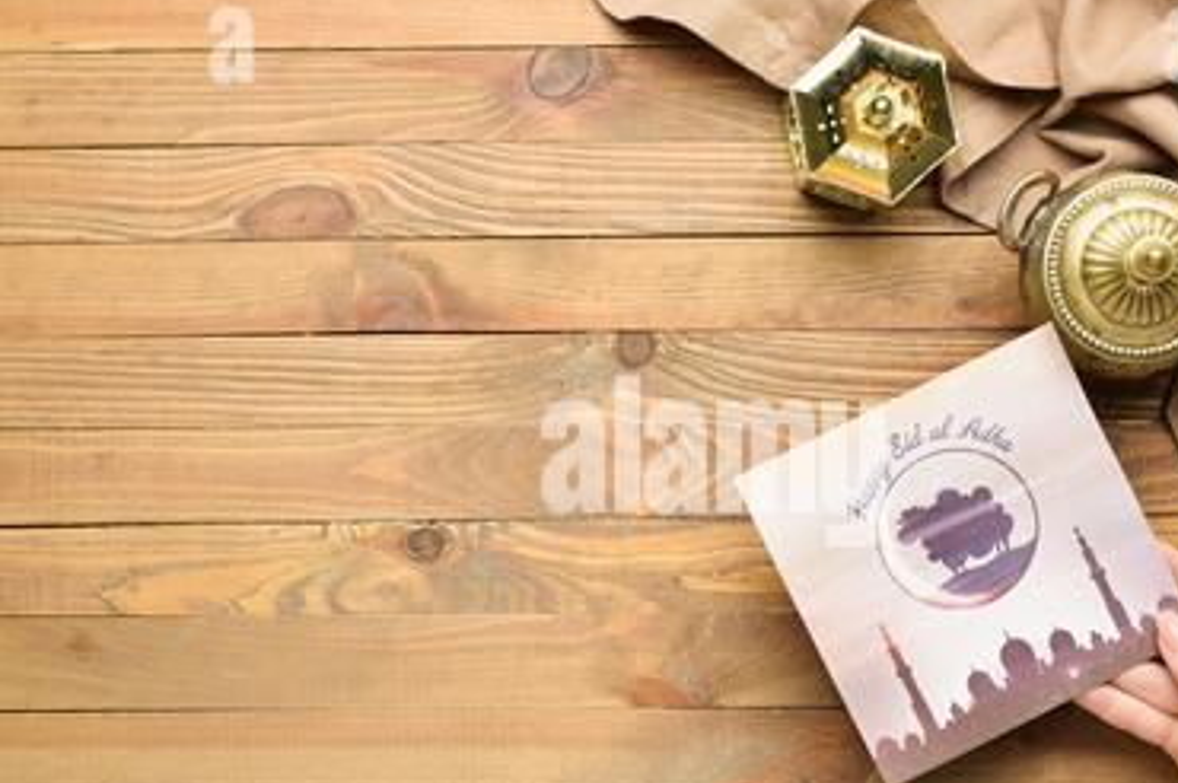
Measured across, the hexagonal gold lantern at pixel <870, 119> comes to 0.08 m.
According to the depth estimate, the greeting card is 1.15 m from the camera.
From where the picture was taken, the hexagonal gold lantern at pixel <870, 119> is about 1.14 m away.
